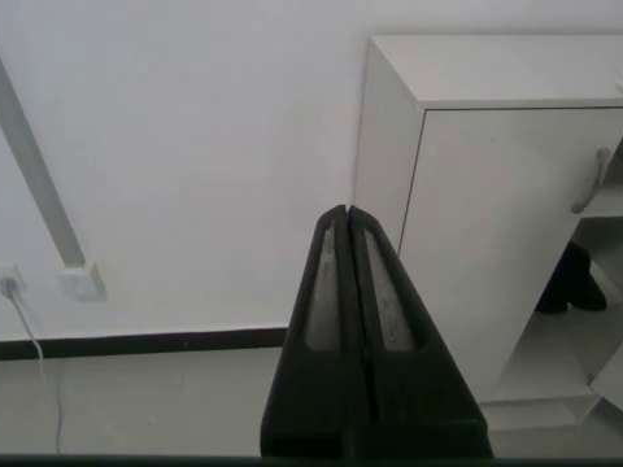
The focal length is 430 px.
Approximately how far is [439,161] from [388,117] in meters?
0.129

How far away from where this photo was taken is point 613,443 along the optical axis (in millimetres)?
987

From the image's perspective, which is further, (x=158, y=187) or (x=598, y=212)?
(x=158, y=187)

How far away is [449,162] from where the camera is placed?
487mm

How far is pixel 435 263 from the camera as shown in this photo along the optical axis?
0.589 metres

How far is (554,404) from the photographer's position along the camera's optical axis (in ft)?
3.340

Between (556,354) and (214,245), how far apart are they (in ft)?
2.734

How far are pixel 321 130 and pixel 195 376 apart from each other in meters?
0.702

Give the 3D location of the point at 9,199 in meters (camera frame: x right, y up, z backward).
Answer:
(-0.581, 0.066, -0.813)

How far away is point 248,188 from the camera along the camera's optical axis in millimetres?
845

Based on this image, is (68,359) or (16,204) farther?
(68,359)

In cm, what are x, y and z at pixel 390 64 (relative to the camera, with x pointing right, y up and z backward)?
(10.3, 22.2, -55.7)

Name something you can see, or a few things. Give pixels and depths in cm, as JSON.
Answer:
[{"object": "cabinet", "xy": [509, 78], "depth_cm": 50.7}]

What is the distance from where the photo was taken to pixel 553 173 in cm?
51.9

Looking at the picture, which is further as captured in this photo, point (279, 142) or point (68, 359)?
point (68, 359)

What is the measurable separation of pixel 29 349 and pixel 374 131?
1029mm

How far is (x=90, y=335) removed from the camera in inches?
42.27

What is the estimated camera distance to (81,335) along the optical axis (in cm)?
107.1
